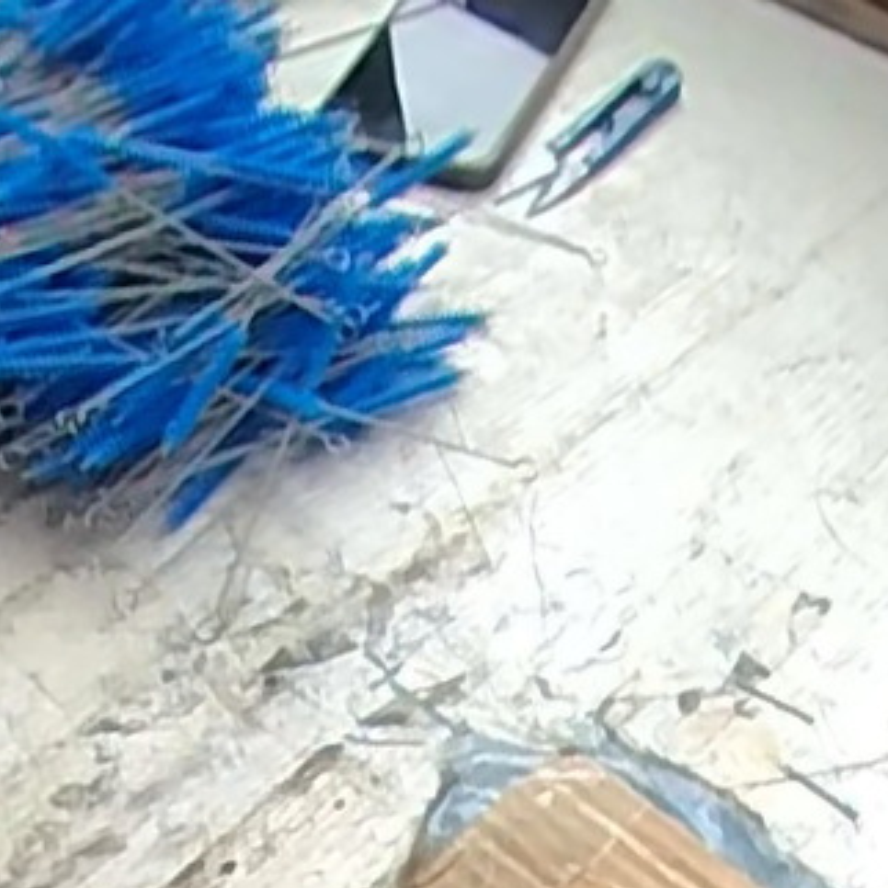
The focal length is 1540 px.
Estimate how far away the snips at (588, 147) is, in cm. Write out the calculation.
Edge pixels: (499, 204), (670, 59)
Real size ≈ 8.8 cm
Size in pixels = √((670 − 499)² + (204 − 59)²) = 224 px
Depth = focal length × real size ÷ size in pixels = 1540 × 8.8 ÷ 224 = 60.5 cm
